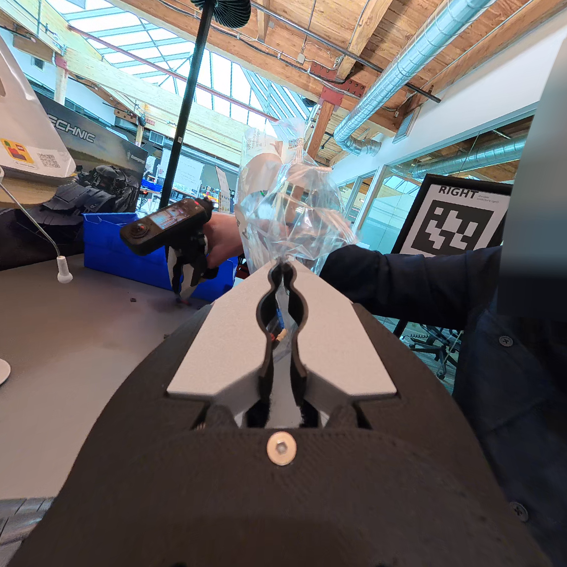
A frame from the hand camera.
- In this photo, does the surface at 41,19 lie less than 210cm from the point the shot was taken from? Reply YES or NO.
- NO
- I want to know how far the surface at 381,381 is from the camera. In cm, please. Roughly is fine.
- From the lens, the surface at 381,381 is about 7cm away.
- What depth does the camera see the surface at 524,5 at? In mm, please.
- The distance between the lens and the surface at 524,5 is 2097mm.
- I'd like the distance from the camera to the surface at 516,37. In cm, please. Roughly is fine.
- The depth of the surface at 516,37 is 212cm.
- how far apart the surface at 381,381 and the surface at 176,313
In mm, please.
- From the surface at 381,381 to the surface at 176,313 it is 414mm.
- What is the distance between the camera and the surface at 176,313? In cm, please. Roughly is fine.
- From the viewpoint of this photo, the surface at 176,313 is 42cm away.
